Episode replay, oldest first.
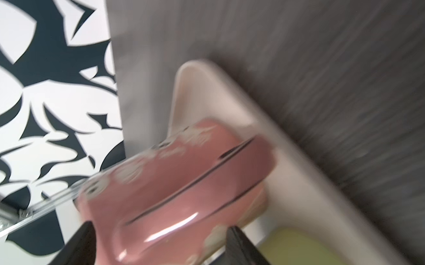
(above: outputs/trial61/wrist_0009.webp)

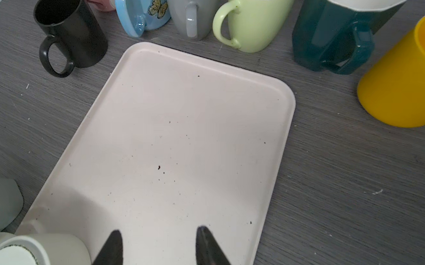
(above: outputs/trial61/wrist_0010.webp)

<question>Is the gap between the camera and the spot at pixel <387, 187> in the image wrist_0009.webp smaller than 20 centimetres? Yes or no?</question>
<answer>Yes.</answer>
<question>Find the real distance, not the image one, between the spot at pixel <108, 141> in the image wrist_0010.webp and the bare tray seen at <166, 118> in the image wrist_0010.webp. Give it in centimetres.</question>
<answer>9.3 centimetres.</answer>
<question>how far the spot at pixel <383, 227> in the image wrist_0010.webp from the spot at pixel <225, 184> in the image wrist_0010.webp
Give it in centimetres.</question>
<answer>16.1 centimetres.</answer>
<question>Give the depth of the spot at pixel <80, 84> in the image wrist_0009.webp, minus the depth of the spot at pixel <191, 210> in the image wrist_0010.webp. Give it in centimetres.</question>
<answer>14.2 centimetres.</answer>
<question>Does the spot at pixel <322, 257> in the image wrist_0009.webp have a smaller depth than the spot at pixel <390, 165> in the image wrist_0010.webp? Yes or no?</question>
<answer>Yes.</answer>
